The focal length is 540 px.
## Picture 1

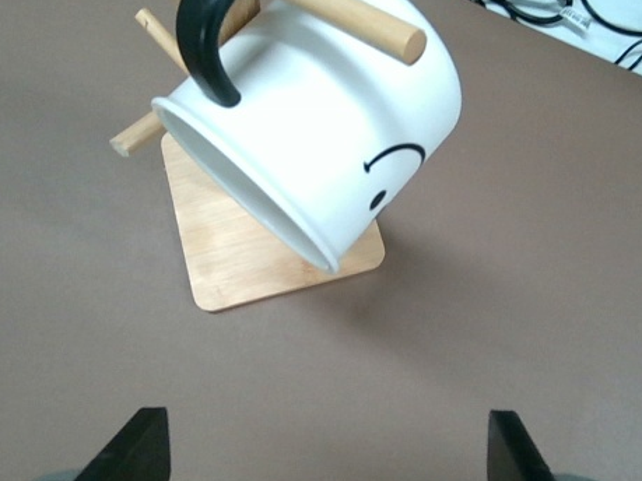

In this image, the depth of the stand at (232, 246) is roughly 452 mm.
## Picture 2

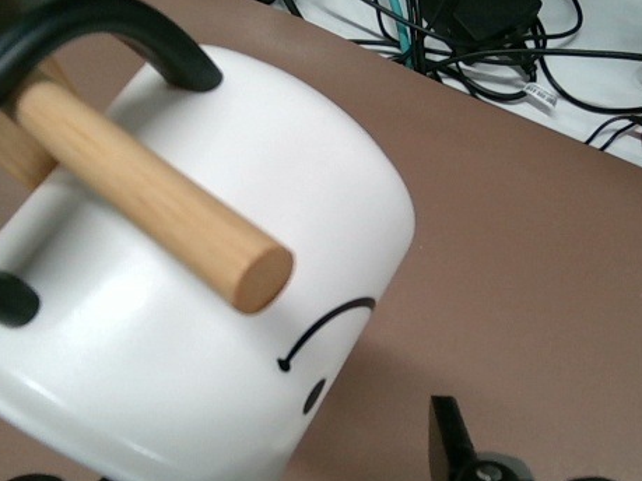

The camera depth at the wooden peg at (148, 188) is 70 mm.
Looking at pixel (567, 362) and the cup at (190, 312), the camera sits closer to the cup at (190, 312).
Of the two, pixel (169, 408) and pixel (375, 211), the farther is pixel (375, 211).
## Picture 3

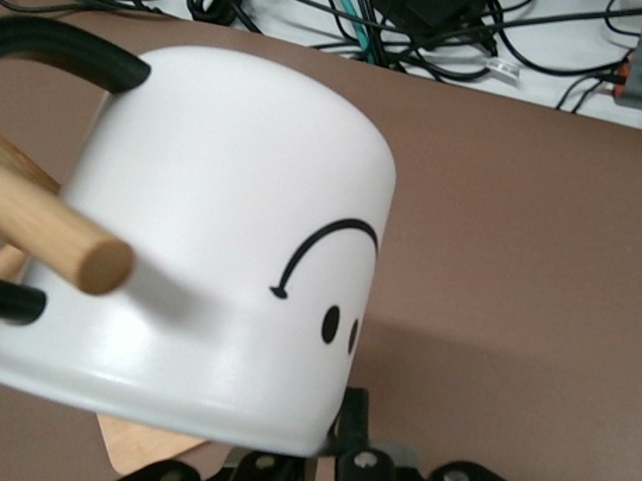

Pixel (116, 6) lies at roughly 504 mm from the camera.
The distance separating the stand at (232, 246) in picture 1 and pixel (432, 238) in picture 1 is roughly 169 mm.
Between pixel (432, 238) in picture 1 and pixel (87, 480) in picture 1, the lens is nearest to pixel (87, 480) in picture 1.
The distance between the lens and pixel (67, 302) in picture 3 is 110 mm.
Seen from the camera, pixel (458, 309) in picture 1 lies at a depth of 448 mm.
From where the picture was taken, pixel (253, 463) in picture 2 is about 111 mm away.
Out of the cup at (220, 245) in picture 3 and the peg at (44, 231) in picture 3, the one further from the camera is the cup.
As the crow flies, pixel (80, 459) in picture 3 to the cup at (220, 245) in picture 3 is 346 mm.
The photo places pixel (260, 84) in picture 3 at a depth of 124 mm.
